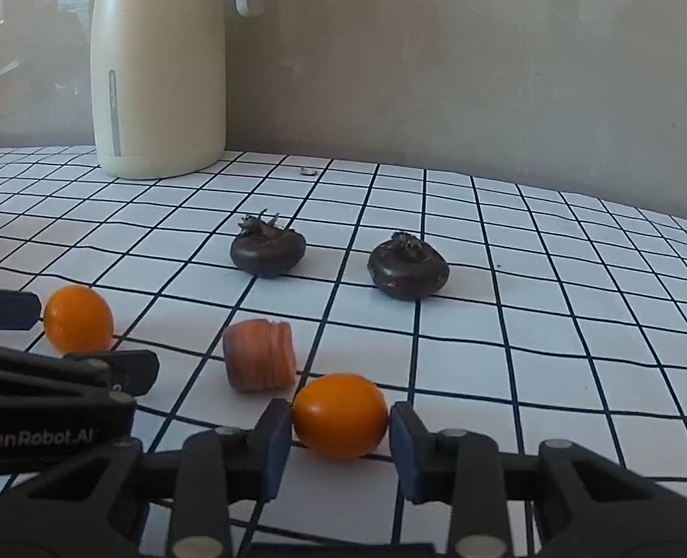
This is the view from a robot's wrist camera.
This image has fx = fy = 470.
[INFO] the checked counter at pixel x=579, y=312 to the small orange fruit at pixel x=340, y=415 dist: 19.7 cm
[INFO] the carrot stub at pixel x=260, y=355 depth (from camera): 18.5 cm
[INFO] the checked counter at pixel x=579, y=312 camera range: 26.8 cm
